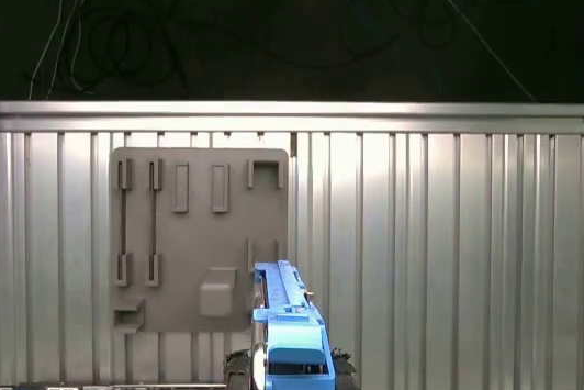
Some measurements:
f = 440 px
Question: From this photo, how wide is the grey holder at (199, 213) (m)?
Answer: 0.205 meters

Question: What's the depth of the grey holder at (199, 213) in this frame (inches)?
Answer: 20.1 inches

